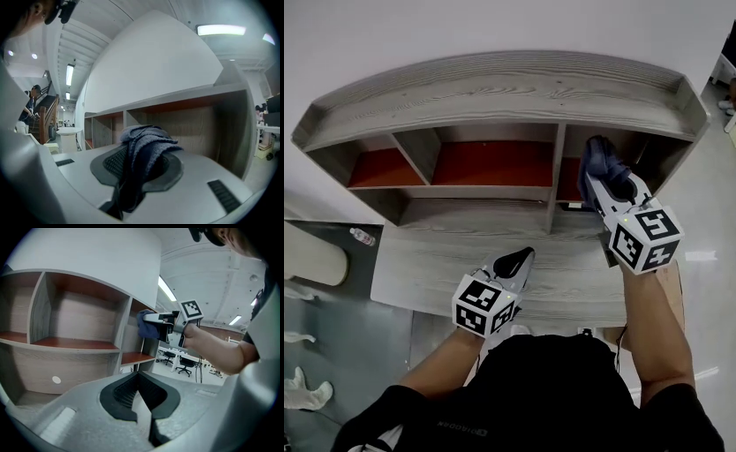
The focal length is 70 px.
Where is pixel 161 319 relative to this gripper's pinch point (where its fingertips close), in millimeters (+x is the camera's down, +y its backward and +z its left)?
(-112, -85, -62)

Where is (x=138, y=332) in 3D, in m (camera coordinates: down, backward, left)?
(-0.049, -0.461, 0.004)

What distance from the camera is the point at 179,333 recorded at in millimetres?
178

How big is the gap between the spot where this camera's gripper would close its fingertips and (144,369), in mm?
411

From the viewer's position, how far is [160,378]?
0.081 meters

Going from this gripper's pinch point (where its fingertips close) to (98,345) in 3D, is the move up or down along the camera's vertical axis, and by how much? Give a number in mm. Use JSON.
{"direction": "up", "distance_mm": 28}

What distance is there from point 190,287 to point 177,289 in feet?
1.542

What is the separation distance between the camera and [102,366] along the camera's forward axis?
0.330m

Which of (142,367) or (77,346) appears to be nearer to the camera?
(77,346)

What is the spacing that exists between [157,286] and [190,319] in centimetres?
58.8

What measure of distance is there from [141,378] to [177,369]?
305.4cm

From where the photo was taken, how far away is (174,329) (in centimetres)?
17.4

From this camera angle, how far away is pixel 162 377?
85 millimetres

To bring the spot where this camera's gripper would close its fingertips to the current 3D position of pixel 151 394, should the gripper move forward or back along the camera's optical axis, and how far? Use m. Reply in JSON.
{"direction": "back", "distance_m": 0.040}

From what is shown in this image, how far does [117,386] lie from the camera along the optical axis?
61 mm

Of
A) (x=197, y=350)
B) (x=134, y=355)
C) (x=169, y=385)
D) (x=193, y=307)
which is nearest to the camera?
(x=169, y=385)

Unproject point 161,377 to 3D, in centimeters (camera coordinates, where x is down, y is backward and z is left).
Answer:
(5.5, -8.5, -3.2)

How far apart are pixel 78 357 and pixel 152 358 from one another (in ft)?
1.342

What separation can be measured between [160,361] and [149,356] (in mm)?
2926

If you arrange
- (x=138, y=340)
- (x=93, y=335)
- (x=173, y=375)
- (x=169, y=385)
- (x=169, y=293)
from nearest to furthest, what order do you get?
(x=169, y=385) → (x=93, y=335) → (x=138, y=340) → (x=169, y=293) → (x=173, y=375)

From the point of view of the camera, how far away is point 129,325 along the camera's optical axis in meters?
0.408

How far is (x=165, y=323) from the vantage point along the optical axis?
0.198 meters

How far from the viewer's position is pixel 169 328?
8.05 inches

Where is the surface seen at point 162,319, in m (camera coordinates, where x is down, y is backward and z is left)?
(-0.061, -0.194, -0.072)

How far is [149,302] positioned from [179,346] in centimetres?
44.7

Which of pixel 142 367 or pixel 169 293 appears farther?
pixel 169 293

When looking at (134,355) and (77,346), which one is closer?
(77,346)
